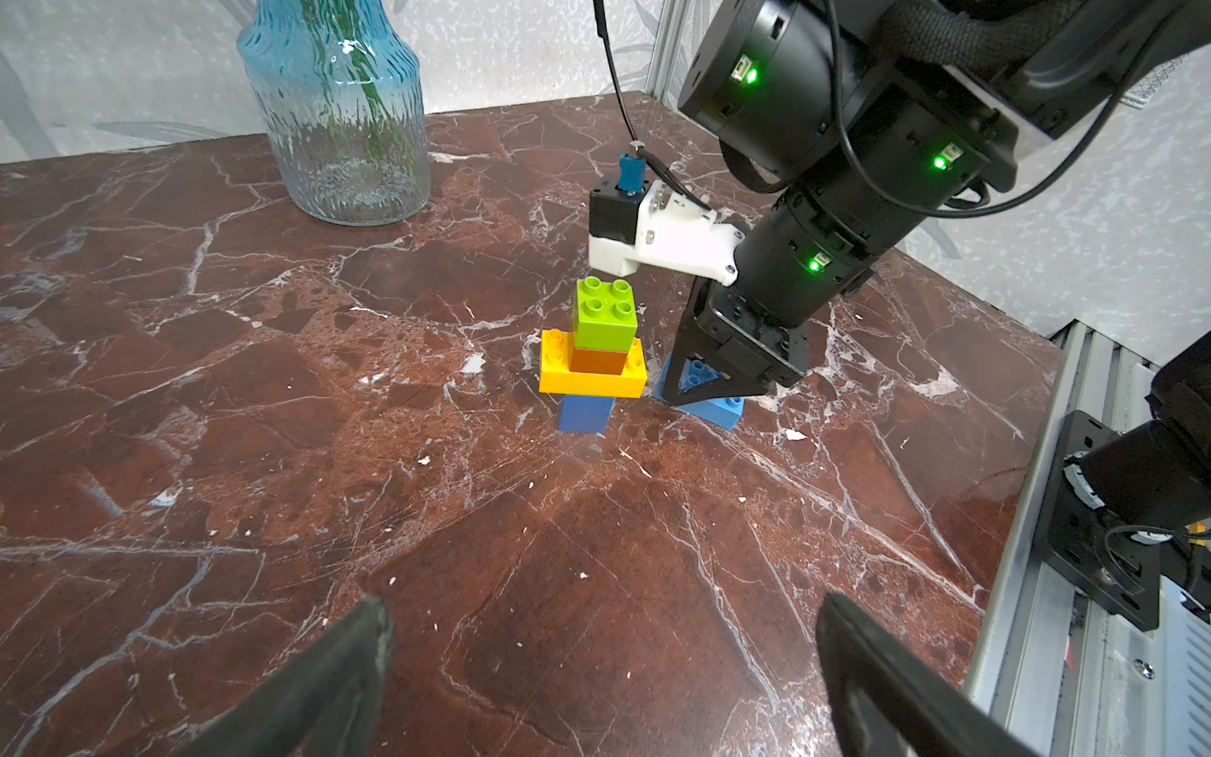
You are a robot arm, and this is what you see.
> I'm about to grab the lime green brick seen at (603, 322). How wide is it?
About 1.3 in across.
